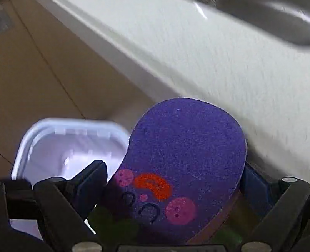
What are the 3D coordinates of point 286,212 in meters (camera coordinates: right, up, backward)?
(0.036, -0.025, -0.073)

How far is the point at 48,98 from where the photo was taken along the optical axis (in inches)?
39.39

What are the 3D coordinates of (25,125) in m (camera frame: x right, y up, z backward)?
(-0.480, -0.007, -0.995)

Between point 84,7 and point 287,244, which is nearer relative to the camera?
point 287,244

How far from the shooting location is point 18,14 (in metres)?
0.746

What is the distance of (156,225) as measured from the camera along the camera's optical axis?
10.7cm

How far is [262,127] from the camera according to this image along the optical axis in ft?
0.606

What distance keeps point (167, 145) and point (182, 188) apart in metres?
0.021

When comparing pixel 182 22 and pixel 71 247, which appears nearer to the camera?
pixel 71 247

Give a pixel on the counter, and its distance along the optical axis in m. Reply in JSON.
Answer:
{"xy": [302, 106], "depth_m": 0.185}

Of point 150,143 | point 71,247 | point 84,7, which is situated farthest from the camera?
point 84,7

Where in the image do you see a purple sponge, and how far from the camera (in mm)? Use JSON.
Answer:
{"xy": [187, 144], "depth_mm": 125}

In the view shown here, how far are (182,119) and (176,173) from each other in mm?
29

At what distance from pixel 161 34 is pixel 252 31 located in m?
0.086

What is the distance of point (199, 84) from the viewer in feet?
0.717

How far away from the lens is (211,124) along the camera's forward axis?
13.2cm

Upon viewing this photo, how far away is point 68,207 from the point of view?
0.076 meters

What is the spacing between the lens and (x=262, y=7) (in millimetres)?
579
